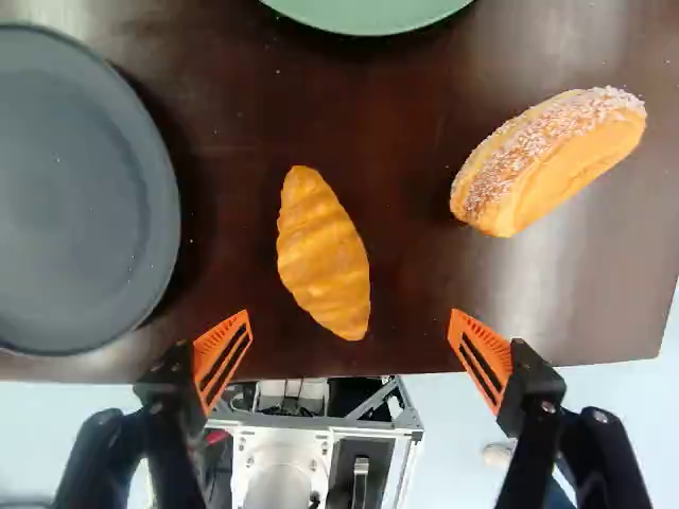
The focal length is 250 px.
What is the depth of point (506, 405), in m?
0.116
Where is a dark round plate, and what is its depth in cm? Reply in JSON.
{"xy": [80, 191], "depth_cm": 19.3}
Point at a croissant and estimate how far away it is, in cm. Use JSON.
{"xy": [324, 256], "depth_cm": 17.4}
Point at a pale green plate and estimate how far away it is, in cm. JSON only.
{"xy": [366, 14], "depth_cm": 17.5}
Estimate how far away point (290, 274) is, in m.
0.184
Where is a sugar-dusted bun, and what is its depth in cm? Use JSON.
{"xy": [551, 159], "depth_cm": 15.6}
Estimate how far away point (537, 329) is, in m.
0.244
